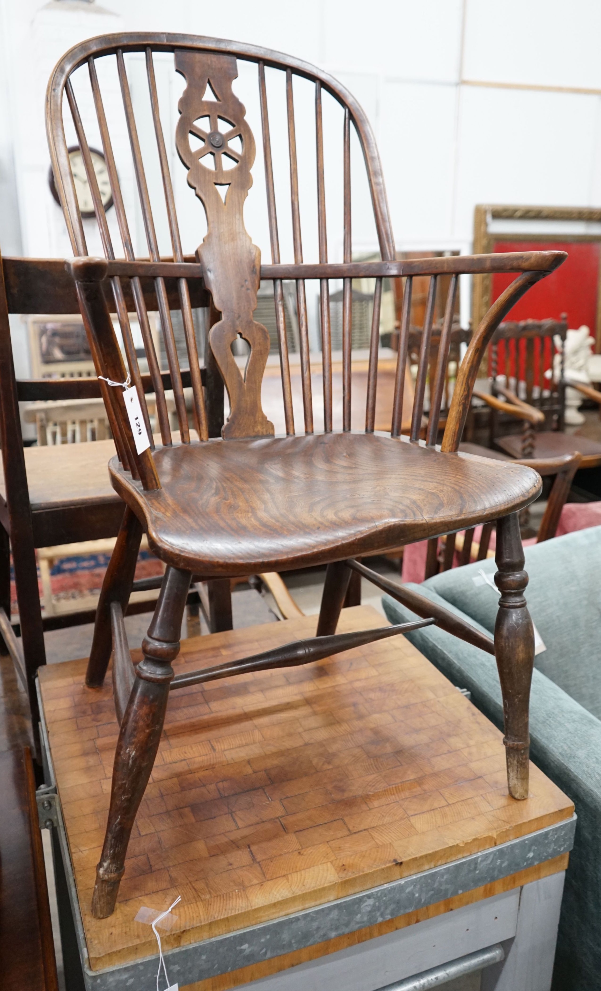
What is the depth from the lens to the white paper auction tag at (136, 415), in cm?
76.7
